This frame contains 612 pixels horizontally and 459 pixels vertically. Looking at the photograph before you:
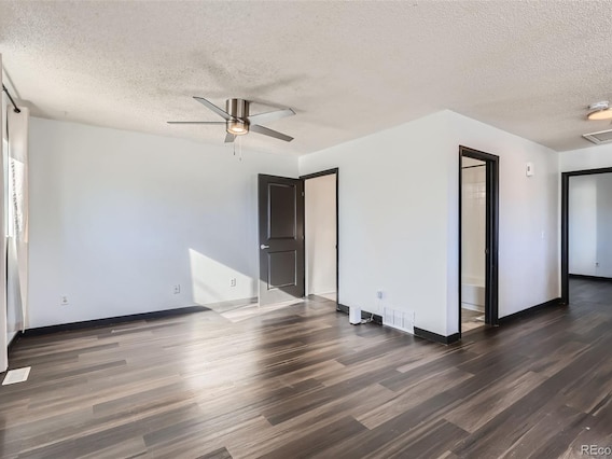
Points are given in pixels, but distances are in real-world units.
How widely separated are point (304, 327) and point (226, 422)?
206 centimetres

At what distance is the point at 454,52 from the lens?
2272mm

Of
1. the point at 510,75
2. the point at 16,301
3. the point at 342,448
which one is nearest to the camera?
the point at 342,448

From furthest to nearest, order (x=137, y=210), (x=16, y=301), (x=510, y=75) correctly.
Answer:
(x=137, y=210), (x=16, y=301), (x=510, y=75)

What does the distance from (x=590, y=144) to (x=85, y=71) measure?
21.2 ft

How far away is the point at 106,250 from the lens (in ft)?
13.8

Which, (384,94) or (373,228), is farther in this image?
(373,228)

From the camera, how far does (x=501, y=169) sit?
4141 mm

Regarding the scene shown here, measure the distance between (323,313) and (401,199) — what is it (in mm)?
2011

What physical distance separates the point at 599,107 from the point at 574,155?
2.31 meters

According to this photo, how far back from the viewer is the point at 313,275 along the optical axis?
6.05 m

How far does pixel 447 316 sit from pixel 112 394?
313 cm

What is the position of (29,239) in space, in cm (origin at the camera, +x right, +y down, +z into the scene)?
(-320, 12, 376)

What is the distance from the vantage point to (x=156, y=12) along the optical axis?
187 centimetres

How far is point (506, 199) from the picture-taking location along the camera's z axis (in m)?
4.24

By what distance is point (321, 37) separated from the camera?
2090 millimetres

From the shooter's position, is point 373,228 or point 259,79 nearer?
point 259,79

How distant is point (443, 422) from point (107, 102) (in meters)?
4.00

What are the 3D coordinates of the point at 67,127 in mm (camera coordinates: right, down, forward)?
(-2902, -1237, 3947)

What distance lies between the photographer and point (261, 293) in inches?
203

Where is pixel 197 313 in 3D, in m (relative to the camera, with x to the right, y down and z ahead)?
(-1.58, 1.22, 4.75)

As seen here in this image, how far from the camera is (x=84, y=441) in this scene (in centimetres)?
193

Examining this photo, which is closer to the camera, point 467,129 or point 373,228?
point 467,129
